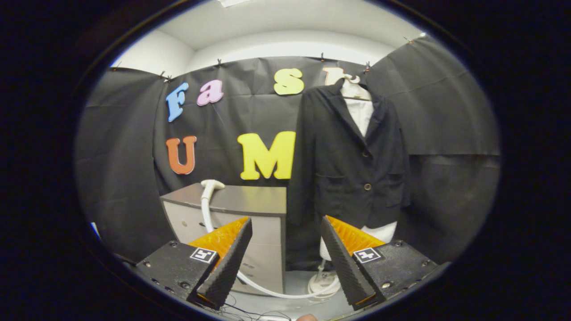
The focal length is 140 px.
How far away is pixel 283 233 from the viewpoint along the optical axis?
385 millimetres

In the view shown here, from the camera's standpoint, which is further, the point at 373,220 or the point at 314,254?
the point at 314,254

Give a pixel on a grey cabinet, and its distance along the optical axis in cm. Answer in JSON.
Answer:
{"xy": [250, 201], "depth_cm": 45.4}

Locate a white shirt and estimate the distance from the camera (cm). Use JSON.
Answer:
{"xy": [362, 113], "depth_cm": 40.5}

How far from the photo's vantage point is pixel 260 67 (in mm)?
666

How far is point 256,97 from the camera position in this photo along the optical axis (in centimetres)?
70.0

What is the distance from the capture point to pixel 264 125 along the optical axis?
72.3cm

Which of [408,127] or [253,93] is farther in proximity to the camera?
[253,93]

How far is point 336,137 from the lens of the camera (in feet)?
1.306

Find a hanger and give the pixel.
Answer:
(354,87)

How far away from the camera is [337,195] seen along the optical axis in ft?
1.291

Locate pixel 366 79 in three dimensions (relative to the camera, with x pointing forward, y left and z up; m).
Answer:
(0.729, -0.546, 0.675)

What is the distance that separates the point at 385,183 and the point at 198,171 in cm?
90.7

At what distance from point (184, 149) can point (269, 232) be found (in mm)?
745

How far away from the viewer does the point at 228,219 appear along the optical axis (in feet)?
1.187

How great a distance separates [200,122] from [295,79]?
62.5 centimetres

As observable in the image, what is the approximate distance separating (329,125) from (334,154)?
10.3cm

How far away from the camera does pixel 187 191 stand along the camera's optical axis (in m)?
0.494

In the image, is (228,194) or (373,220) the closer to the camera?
(373,220)

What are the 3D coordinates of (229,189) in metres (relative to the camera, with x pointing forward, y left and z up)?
(0.585, 0.267, -0.136)
